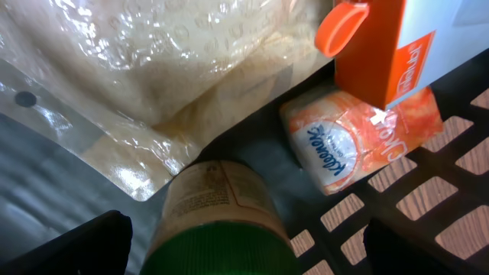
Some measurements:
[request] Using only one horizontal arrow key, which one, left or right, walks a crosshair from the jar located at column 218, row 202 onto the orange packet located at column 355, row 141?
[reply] Right
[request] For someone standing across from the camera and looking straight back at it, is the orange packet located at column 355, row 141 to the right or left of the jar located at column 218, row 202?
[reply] Left
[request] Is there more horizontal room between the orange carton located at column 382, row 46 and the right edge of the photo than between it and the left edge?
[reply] No
